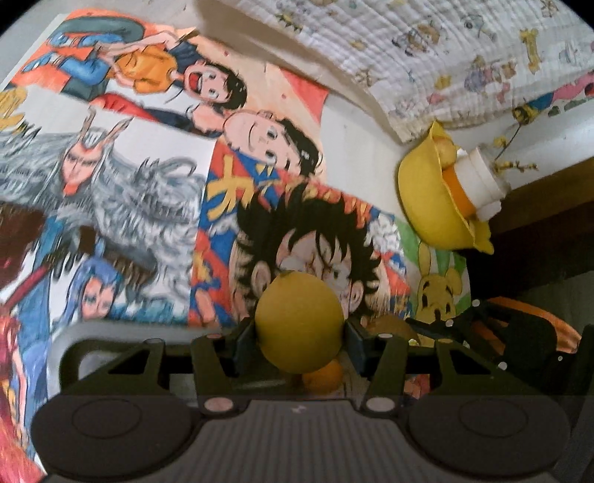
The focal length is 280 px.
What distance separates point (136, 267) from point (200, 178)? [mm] 93 mm
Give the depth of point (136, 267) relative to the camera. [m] About 0.166 m from the camera.
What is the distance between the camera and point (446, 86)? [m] Depth: 0.276 m.
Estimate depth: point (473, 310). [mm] I'd estimate 190 mm.
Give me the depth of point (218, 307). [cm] Depth: 20.1 cm.
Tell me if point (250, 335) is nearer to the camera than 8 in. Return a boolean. True
